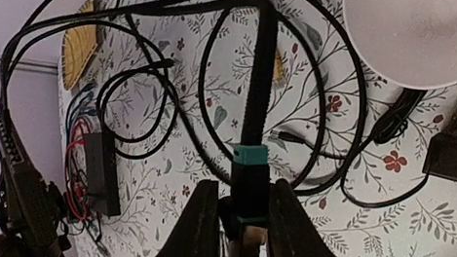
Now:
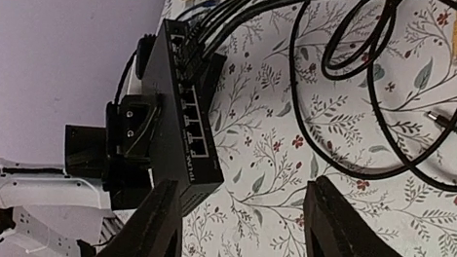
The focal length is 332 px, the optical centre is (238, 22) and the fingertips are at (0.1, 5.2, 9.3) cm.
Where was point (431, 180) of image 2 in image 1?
[293, 191]
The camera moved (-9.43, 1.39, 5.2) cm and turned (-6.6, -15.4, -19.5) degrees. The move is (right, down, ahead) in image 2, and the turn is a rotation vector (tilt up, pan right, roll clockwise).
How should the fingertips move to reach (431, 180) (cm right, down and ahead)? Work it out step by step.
Same point in image 1: (293, 191)
Lens distortion: too large to triangulate
Estimated depth ≈ 22.6 cm
Right of the camera ≈ 16.3 cm
Down from the camera ≈ 13.4 cm
Offset = (right, down, depth) − fingertips = (16.3, 13.4, 22.6) − (0.1, 5.2, 9.3) = (16.2, 8.2, 13.3) cm
Is that point where the fingertips would close? no
